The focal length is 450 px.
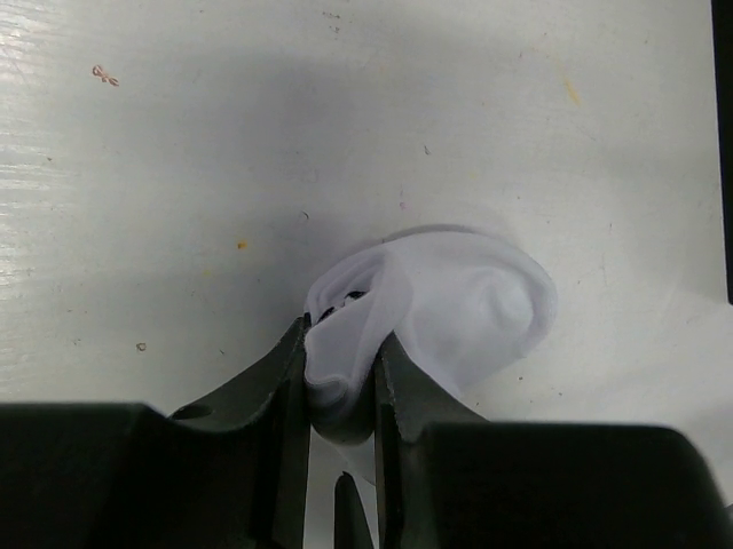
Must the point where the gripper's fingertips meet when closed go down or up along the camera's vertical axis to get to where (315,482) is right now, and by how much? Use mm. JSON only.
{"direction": "down", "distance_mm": 69}

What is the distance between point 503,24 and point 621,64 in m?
0.07

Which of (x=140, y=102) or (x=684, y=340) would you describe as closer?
(x=140, y=102)

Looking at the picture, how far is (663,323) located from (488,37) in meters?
0.22

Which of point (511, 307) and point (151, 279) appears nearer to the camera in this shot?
point (151, 279)

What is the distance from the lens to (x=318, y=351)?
5.17 inches

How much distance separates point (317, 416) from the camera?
126 millimetres

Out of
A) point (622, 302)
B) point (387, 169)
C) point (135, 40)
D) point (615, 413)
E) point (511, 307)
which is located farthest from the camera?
point (615, 413)

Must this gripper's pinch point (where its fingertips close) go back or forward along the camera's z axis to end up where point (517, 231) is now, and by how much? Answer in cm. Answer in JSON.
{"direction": "forward", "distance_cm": 4.2}

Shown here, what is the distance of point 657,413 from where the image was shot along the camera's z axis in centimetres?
31.8

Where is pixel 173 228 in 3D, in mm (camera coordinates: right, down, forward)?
(-55, -14, 128)

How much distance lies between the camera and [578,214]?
206mm

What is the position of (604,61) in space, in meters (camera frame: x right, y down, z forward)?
(0.098, -0.088, 0.181)

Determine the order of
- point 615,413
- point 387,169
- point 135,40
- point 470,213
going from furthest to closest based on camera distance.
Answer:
point 615,413 > point 470,213 > point 387,169 > point 135,40

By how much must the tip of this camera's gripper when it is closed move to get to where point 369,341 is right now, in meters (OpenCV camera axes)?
(0.007, 0.001, -0.015)

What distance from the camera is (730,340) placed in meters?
0.33

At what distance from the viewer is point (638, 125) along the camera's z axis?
0.20m

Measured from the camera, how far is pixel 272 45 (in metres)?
0.12

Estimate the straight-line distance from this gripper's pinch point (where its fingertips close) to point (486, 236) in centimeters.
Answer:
7.4

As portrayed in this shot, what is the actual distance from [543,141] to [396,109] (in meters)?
0.07

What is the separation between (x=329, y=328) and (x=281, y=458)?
5.2 centimetres

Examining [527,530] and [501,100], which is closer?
[527,530]

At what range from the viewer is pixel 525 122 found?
17.3cm

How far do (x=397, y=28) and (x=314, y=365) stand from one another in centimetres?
10.6

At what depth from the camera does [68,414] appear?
1.34 inches

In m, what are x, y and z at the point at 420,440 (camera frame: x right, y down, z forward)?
(0.005, 0.015, 0.042)

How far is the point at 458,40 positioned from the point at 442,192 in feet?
0.17
